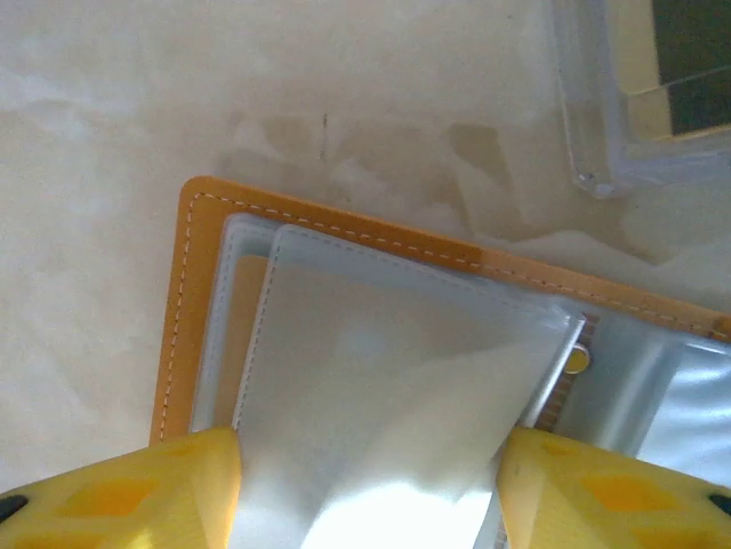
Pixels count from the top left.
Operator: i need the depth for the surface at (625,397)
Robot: 0.08 m.
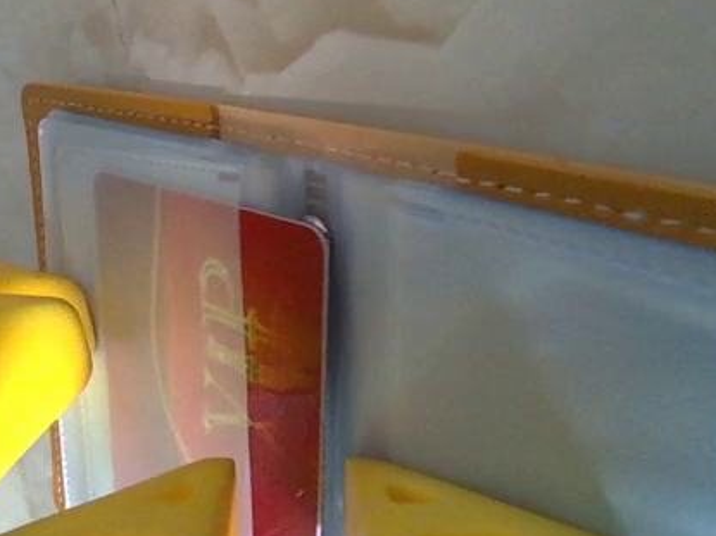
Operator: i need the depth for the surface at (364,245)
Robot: 0.09 m.
